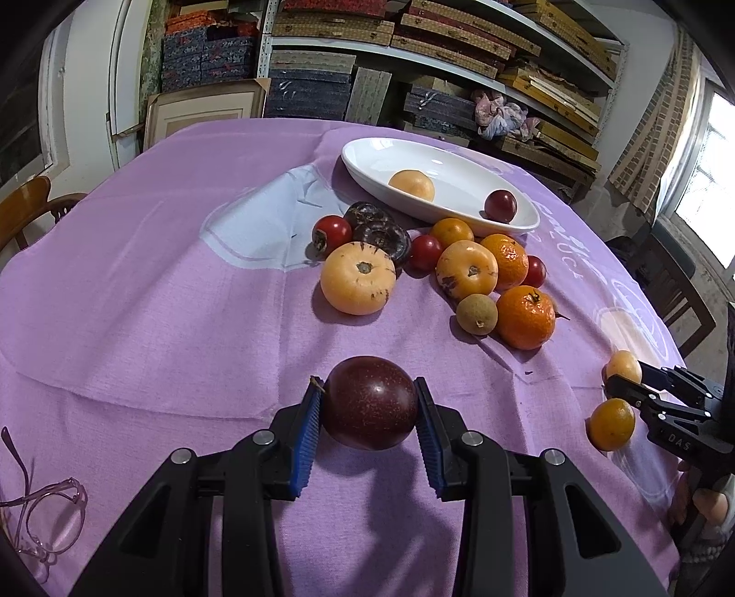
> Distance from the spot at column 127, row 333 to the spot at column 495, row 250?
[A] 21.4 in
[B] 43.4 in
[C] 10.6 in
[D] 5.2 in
[C]
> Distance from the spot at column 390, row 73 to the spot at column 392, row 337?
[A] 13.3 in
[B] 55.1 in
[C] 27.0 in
[B]
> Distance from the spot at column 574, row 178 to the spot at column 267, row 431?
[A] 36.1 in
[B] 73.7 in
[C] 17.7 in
[B]
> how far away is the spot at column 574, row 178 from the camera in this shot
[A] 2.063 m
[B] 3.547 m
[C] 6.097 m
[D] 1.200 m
[D]
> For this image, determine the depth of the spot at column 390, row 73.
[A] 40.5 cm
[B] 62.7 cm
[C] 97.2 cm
[C]
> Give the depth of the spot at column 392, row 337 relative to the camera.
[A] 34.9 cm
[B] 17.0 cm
[B]
